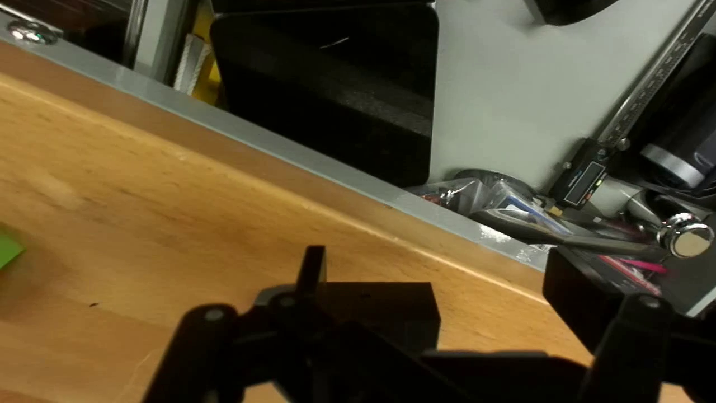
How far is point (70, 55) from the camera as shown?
22.9cm

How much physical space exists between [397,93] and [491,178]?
0.117m

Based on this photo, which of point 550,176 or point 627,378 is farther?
point 550,176

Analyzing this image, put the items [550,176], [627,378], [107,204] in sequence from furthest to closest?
[550,176], [107,204], [627,378]

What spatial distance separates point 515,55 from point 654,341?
28.1 cm

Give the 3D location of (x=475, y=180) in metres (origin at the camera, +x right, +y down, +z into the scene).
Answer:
(0.097, -0.019, 0.342)

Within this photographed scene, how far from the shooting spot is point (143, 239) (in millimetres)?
215

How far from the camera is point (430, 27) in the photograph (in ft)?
0.904

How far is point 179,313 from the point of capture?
24.1 cm

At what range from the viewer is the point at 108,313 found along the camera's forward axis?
239 mm

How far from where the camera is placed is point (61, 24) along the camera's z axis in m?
0.257

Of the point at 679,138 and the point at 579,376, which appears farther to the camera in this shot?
the point at 679,138

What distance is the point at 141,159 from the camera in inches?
7.64

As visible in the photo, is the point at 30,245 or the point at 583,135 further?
the point at 583,135

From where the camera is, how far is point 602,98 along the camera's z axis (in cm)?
34.0

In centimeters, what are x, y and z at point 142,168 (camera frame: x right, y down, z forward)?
(-10.3, -1.7, 19.6)

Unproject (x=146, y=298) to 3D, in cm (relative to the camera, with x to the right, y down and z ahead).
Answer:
(-12.1, 5.4, 23.4)

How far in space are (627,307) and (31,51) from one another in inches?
11.00

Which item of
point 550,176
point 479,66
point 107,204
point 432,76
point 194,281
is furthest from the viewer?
point 550,176

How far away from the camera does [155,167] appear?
0.196m

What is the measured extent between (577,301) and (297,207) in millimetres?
130

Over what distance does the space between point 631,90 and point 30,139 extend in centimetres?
40.7

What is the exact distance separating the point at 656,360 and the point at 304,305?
8.2cm
